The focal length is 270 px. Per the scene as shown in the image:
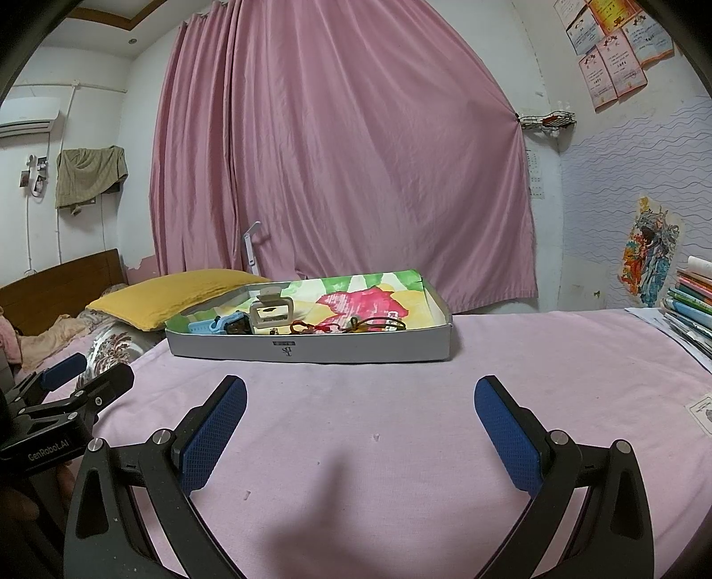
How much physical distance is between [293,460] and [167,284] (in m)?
0.75

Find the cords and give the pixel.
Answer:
[352,328]

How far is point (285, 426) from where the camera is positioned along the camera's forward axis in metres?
0.18

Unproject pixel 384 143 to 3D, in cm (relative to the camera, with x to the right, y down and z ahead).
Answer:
(12.5, -75.4, 115.9)

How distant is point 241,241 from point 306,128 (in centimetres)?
74.0

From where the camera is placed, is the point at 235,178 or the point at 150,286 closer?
the point at 150,286

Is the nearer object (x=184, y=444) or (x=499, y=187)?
(x=184, y=444)

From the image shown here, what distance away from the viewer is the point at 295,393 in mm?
221

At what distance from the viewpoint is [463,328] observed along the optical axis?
0.32 m

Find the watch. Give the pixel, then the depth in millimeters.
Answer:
[223,323], 277 millimeters

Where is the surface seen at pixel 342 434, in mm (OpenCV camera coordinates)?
(-11, 92, 174)

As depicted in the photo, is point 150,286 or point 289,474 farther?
point 150,286

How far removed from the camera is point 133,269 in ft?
6.13

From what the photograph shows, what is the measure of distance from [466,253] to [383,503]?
1.31m

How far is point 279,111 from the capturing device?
3.940 ft

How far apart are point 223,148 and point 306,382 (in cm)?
166.1

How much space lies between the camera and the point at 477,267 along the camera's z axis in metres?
1.27

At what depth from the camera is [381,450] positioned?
6.17 inches

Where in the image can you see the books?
(690, 307)

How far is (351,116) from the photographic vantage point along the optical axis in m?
1.14

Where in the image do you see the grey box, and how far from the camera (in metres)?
(312,350), 0.258 metres
